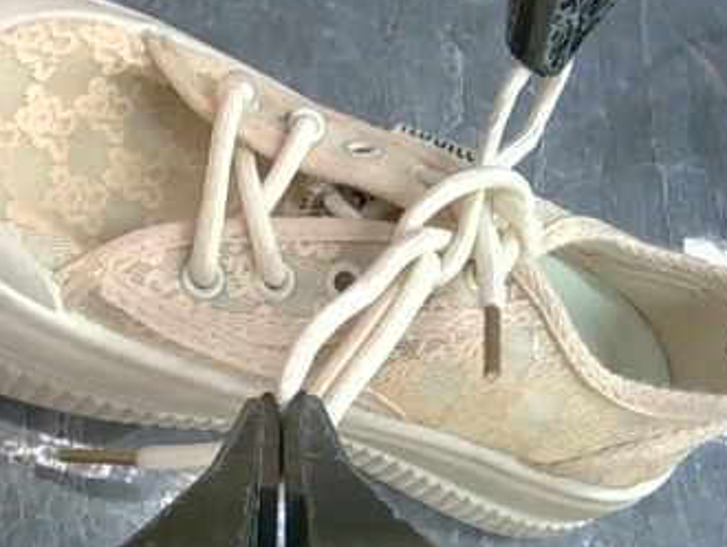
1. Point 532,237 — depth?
19.4 centimeters or so.
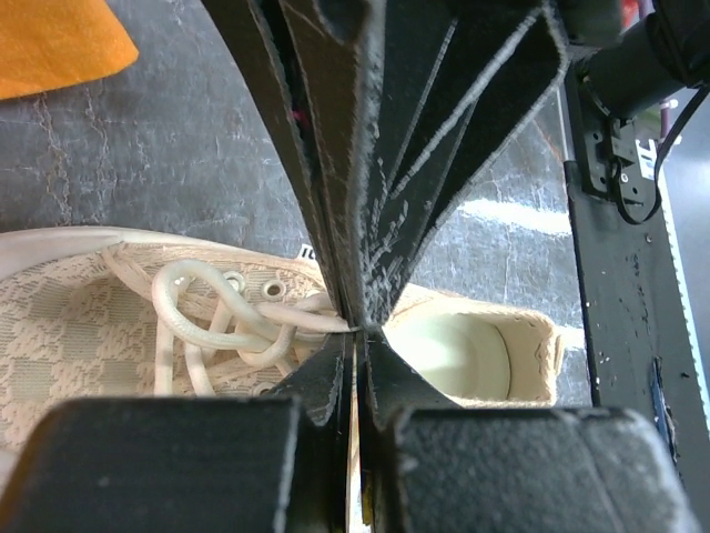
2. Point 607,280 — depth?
32.9 centimeters or so.
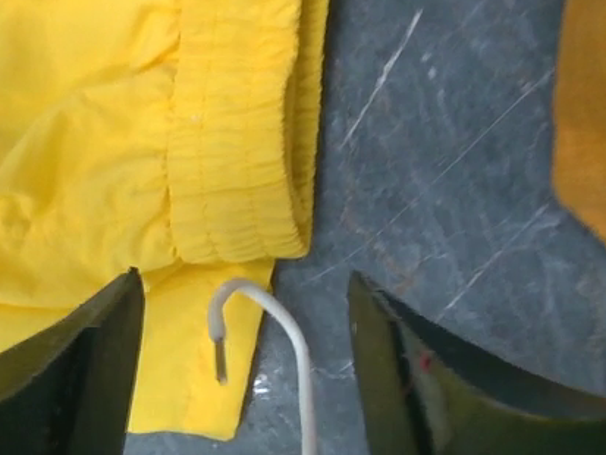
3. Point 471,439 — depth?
7.1 centimeters or so.
